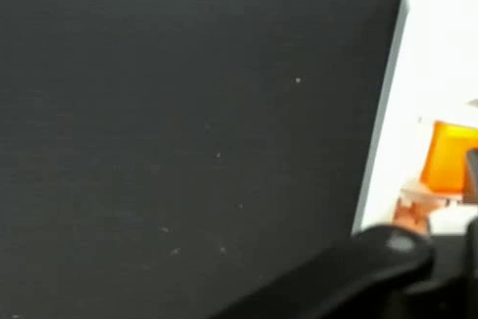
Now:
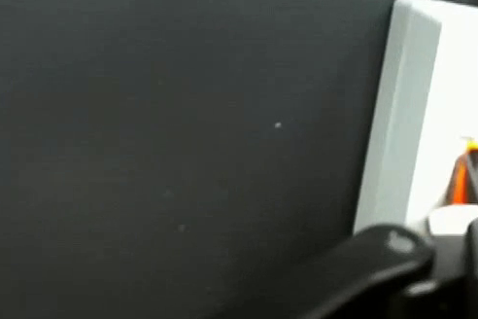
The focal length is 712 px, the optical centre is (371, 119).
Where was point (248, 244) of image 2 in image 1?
[272, 174]
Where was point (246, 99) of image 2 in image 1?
[271, 53]
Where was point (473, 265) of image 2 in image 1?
on the gripper
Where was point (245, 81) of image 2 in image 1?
[270, 38]
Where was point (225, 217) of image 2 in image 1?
[253, 149]
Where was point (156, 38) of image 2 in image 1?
out of view
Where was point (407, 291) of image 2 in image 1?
on the gripper
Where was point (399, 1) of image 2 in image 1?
out of view
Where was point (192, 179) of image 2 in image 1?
[226, 115]
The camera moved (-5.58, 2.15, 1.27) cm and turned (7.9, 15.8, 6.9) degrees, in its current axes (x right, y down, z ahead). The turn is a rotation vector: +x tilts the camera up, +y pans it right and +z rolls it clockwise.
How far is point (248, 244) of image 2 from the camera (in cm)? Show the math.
Same point in image 1: (272, 174)
Lens distortion: small
Corrected for the turn = (272, 174) rotated by (-7.9, -15.8, -6.9) degrees = (68, 309)
Parallax in x = 68 - 248 = -180 px
Pixels from centre = 68 - 371 = -303 px
Depth = (focal length * move right - pixels from centre * move ahead) / parallax = (712 * (-5.58) - (-303) * 1.27) / (-180) = (-3972.96 - (-384.81)) / (-180) = -3588.15 / (-180) = 19.9 cm
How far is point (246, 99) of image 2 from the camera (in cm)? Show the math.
Same point in image 1: (271, 53)
Lens distortion: small
Corrected for the turn = (271, 53) rotated by (-7.9, -15.8, -6.9) degrees = (56, 176)
Parallax in x = 56 - 246 = -190 px
Pixels from centre = 56 - 371 = -315 px
Depth = (focal length * move right - pixels from centre * move ahead) / parallax = (712 * (-5.58) - (-315) * 1.27) / (-190) = (-3972.96 - (-400.05)) / (-190) = -3572.91 / (-190) = 18.8 cm
